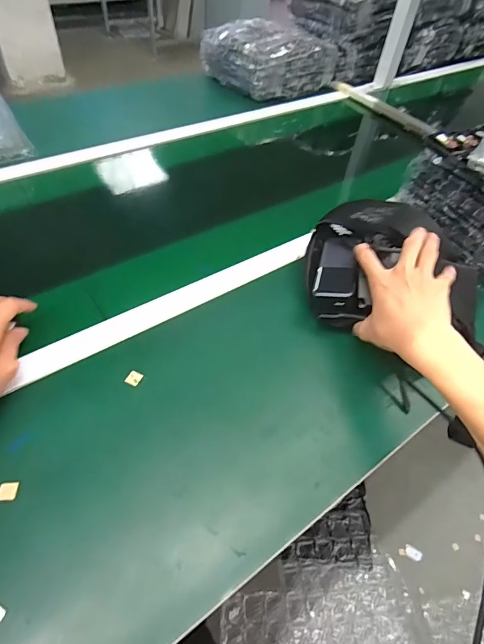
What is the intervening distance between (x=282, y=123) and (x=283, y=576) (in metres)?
1.18

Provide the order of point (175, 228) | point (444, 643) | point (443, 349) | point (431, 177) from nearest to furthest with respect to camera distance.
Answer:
point (443, 349) → point (431, 177) → point (444, 643) → point (175, 228)

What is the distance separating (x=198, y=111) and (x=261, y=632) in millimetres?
1492

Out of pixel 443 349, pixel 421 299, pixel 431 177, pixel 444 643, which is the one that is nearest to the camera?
pixel 443 349

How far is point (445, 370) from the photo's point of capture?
1.164 ft

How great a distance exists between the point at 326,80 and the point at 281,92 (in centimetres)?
17.3

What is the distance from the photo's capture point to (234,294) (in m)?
0.56

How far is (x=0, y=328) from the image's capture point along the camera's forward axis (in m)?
0.41

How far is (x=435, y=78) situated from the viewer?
1.39 meters

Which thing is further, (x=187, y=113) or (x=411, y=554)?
(x=187, y=113)

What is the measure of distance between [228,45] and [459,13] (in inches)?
32.53

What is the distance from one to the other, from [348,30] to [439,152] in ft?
2.13

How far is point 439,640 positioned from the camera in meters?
0.90

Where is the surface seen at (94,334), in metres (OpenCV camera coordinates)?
(-0.187, 0.016, 0.491)

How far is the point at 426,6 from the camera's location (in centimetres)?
114.4

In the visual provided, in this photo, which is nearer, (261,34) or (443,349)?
(443,349)

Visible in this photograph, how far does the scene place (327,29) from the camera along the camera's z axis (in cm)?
107.8

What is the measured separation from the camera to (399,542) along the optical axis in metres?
1.02

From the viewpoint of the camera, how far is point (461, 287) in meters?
0.53

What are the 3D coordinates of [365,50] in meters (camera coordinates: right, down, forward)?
(0.360, -0.794, 1.136)

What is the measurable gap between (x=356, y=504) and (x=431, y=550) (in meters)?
0.22

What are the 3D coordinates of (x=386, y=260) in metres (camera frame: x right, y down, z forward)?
(0.179, -0.076, 0.481)
